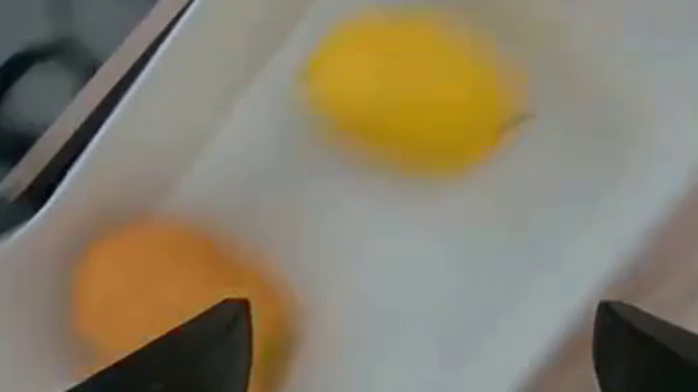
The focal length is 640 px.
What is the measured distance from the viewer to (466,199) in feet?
0.737

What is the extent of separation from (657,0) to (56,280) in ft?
0.712

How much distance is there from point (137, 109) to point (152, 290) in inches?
2.14

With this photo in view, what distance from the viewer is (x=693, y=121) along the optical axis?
21.1 centimetres

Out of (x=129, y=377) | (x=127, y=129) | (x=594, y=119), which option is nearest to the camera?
(x=129, y=377)

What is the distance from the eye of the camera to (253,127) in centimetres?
24.3

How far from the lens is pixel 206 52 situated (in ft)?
0.681

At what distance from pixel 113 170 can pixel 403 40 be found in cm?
10.0

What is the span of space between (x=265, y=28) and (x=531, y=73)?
96 mm

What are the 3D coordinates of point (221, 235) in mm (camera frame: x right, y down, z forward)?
(-48, 15, 242)

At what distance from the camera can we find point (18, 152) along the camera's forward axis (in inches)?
10.58

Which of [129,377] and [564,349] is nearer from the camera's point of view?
[129,377]

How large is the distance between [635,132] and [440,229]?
0.074 meters

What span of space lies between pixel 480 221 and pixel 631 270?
0.053 meters

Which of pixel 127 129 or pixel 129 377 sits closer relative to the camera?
pixel 129 377

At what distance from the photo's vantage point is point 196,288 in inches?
7.58

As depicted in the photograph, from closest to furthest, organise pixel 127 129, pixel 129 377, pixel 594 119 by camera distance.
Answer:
1. pixel 129 377
2. pixel 127 129
3. pixel 594 119

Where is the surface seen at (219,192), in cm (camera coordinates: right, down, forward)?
(-4.9, -0.1, 24.5)

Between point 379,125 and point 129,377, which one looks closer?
point 129,377

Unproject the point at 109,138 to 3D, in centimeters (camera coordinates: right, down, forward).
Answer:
(-7.1, -1.7, 19.4)

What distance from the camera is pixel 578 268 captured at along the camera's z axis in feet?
0.702

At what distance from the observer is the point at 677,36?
21.4cm

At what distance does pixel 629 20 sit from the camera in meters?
0.218
